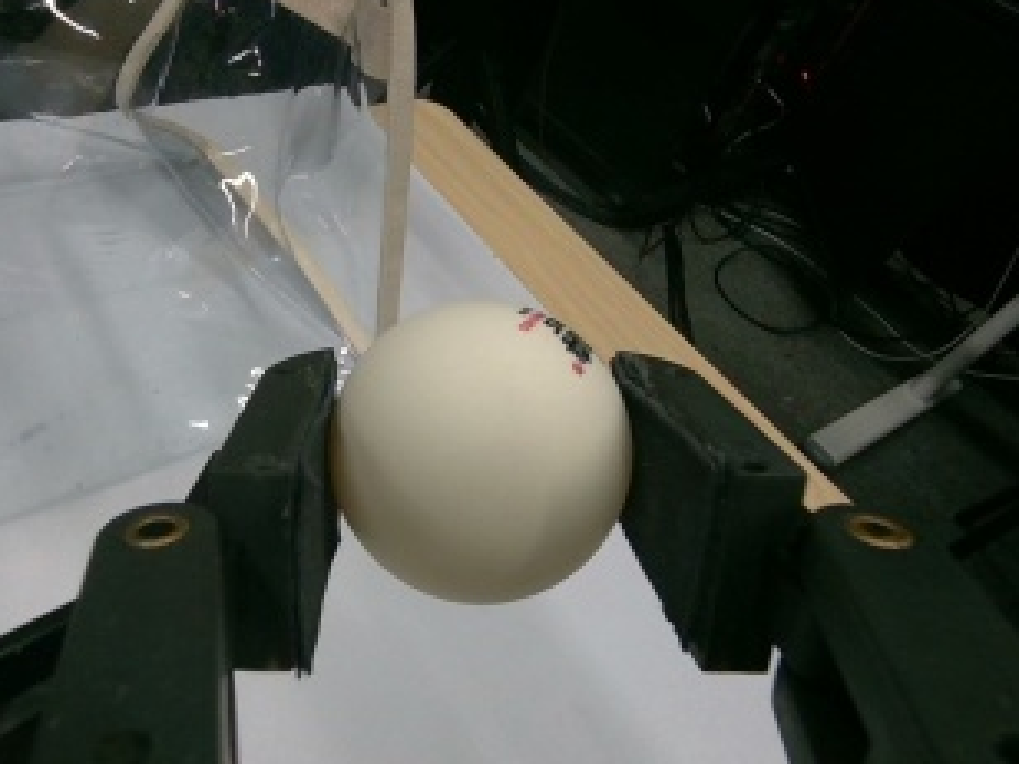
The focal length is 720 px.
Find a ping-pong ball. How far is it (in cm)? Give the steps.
Position in the image: (481, 424)
Edge pixels: (456, 601), (505, 307)
Size in pixels = sqrt((505 - 456)^2 + (601 - 307)^2) = 298 px
Physical size ≈ 3.7 cm
Depth = focal length * physical size / size in pixels = 720 * 3.7 / 298 = 8.9 cm
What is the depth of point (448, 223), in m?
0.46
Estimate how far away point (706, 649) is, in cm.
7.6
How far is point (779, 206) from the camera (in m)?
1.81
